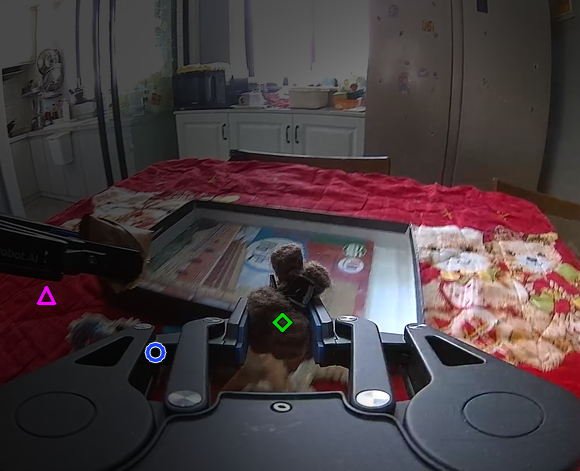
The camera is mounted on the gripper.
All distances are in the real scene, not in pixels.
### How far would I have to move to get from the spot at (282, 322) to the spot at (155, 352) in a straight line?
5.2 centimetres

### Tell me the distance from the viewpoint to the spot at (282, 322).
12.1 centimetres

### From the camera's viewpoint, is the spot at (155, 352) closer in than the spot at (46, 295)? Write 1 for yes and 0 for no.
1

